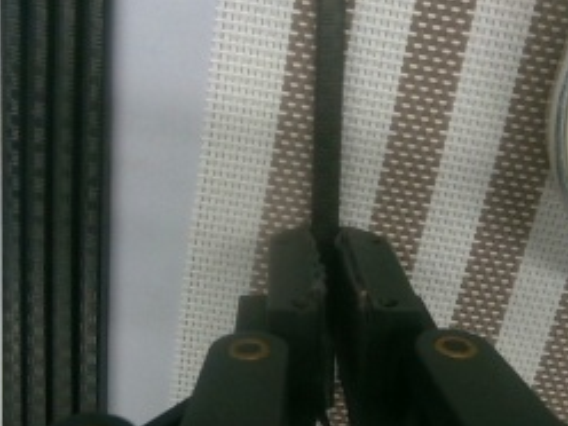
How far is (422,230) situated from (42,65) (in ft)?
0.271

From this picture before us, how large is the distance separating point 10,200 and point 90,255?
2.0cm

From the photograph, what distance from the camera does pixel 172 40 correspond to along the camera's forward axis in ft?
0.320

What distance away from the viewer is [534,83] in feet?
0.326

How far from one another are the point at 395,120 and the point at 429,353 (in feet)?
0.166

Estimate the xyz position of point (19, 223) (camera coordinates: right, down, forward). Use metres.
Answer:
(-0.055, 0.002, 0.103)

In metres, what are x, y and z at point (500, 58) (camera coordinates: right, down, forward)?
(0.042, -0.030, 0.098)

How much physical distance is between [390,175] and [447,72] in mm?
23

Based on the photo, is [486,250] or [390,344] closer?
[390,344]

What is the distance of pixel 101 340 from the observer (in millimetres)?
110

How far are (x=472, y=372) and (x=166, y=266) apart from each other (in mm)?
68

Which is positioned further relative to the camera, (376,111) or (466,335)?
(376,111)

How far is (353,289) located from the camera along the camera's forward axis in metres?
0.076

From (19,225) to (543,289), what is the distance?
0.113 meters

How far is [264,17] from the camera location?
97mm

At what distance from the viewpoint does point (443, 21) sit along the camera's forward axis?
0.318 ft

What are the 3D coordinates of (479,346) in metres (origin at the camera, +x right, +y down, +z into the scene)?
(0.027, 0.019, 0.068)

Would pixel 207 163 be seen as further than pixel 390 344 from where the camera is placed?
Yes

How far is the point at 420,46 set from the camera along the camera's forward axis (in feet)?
0.321

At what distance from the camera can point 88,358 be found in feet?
0.361

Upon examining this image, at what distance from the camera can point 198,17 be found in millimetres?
97
